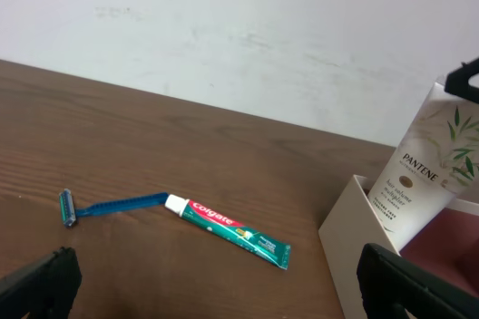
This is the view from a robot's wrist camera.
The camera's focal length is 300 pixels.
### Counting objects from the left edge of the photo, would the tube at column 273, row 250 be counted before the razor at column 115, row 206?
[A] no [B] yes
A

### To pass between the tube at column 273, row 250 and the razor at column 115, row 206 without going around either, which side of the tube at column 273, row 250 should the fingers skim past, right or left?
[A] right [B] left
B

